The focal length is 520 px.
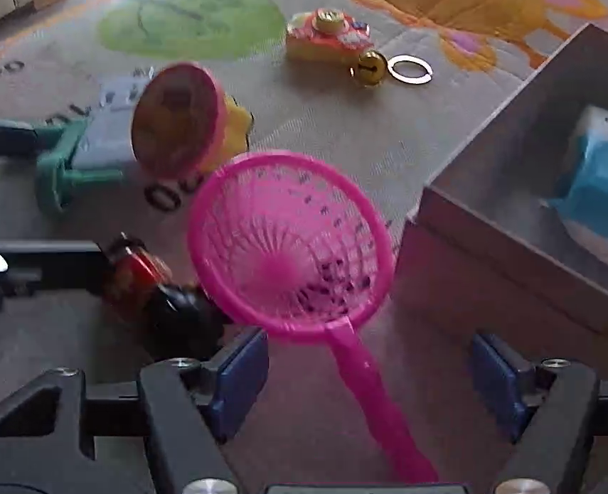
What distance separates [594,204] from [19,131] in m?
0.292

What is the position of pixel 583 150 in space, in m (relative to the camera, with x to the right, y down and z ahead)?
(0.134, -0.046, 0.228)

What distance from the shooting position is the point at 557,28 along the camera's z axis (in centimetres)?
36.9

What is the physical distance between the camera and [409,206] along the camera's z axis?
0.258 meters

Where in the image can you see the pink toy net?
(289,244)

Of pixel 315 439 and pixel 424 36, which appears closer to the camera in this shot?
pixel 315 439

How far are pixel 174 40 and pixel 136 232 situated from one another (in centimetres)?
18.1

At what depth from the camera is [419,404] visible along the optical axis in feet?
0.638

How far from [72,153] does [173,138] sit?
0.059m

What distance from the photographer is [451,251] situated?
17.9 cm

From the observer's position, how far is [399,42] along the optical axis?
0.361 meters

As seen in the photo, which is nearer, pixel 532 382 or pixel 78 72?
pixel 532 382

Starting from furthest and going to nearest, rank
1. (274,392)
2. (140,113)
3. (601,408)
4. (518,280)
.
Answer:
(140,113) → (274,392) → (518,280) → (601,408)

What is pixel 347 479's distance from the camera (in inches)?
6.95

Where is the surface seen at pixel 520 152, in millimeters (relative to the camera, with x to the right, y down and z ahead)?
(105, -46, 241)

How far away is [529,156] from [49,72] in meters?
0.321

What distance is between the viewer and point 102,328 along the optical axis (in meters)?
0.213

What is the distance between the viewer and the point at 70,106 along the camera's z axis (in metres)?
0.310
